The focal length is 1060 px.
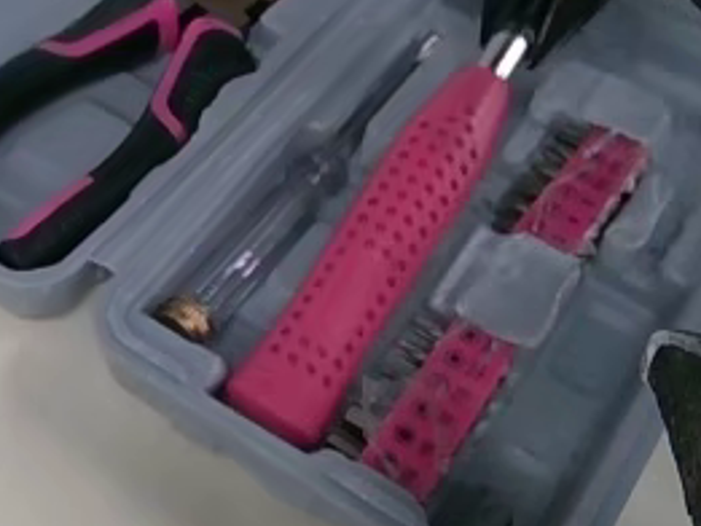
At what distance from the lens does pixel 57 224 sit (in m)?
0.253

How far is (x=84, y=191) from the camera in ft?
0.850

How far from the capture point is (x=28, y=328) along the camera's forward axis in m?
0.253

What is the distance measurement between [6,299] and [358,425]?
0.292 ft

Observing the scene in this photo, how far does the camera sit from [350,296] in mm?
255

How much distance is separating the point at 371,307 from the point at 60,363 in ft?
0.249

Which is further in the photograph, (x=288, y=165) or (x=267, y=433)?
(x=288, y=165)

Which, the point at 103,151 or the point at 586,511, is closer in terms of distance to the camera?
the point at 586,511

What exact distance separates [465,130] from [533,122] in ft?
0.122

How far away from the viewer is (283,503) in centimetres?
23.8

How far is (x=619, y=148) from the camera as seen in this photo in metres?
0.299

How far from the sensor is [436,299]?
0.264 meters

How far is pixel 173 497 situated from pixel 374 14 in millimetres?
156

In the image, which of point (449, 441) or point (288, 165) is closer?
point (449, 441)

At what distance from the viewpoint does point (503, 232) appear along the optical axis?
28.3 cm

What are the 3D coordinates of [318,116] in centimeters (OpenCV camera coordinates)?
(-0.9, -4.0, 29.0)

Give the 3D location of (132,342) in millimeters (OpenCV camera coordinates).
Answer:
(-49, 18, 236)
